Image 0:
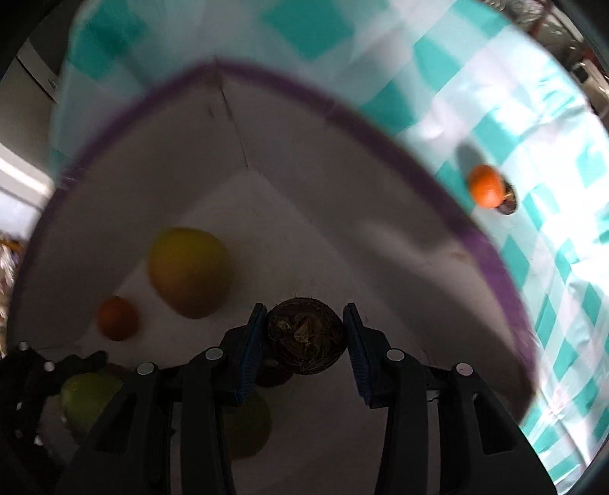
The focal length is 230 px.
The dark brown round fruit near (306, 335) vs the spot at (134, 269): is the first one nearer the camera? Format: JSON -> {"answer": true}
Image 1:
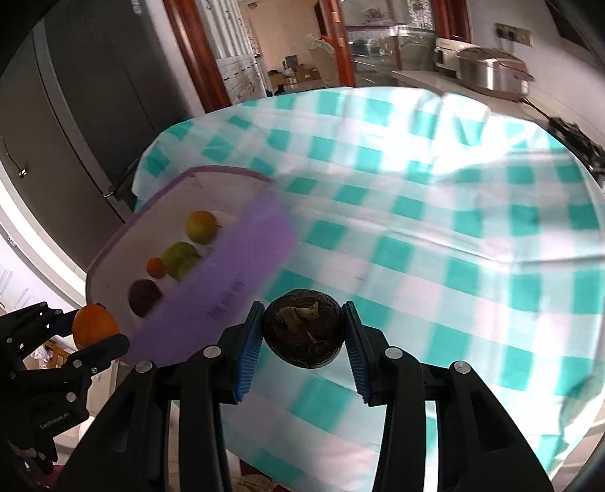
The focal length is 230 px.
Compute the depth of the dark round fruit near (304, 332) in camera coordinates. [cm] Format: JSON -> {"answer_cm": 10.0}
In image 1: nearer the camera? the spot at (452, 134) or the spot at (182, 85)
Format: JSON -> {"answer": "spot at (452, 134)"}
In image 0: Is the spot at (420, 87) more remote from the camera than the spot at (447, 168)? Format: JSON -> {"answer": false}
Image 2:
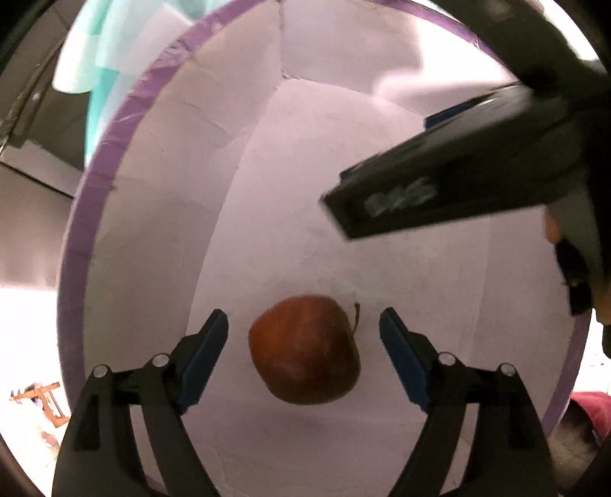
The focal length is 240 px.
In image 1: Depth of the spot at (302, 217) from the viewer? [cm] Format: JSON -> {"answer_cm": 41.6}
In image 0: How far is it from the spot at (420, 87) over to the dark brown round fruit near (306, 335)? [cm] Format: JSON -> {"answer_cm": 23.6}
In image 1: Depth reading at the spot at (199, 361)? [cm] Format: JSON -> {"answer_cm": 6.9}
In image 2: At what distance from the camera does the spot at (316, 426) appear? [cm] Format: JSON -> {"answer_cm": 14.0}
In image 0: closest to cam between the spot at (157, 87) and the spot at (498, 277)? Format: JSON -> {"answer": "spot at (498, 277)"}
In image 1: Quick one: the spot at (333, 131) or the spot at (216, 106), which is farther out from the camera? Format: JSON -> {"answer": "spot at (216, 106)"}
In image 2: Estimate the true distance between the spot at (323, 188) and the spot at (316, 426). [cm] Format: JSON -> {"answer_cm": 17.9}
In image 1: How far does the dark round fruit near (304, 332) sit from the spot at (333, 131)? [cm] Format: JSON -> {"answer_cm": 48.5}
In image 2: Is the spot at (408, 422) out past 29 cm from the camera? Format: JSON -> {"answer": false}
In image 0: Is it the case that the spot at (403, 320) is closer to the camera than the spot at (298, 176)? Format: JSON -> {"answer": false}
